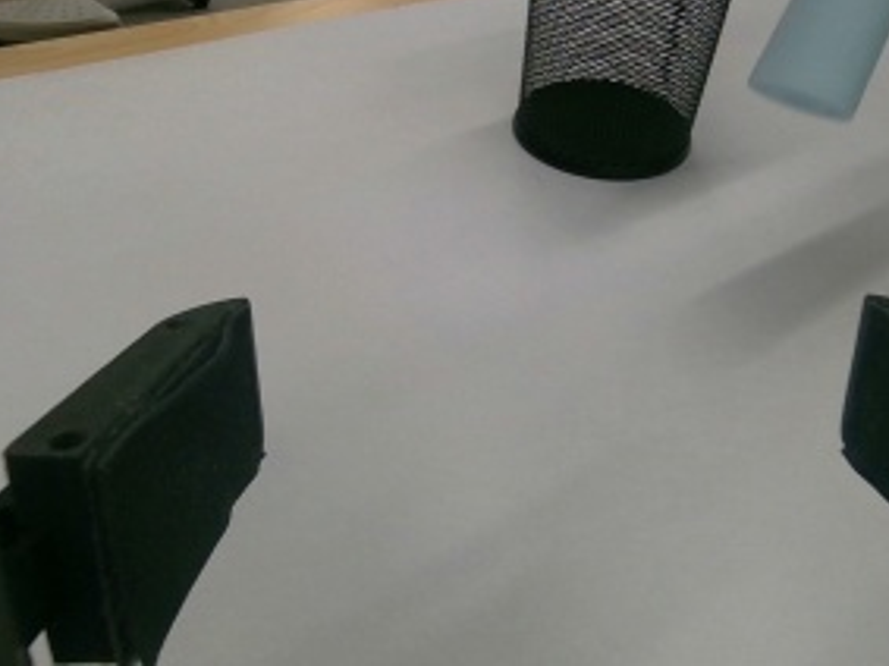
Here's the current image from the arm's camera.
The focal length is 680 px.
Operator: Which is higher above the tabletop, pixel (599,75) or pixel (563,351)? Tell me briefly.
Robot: Pixel (599,75) is higher.
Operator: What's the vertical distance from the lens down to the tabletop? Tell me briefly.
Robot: It's 160 millimetres up.
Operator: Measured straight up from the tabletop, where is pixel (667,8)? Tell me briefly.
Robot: Its height is 73 millimetres.
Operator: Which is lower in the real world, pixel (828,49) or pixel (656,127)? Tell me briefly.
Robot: It's pixel (656,127).
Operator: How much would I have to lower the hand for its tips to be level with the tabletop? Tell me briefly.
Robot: I'd estimate 79 millimetres.
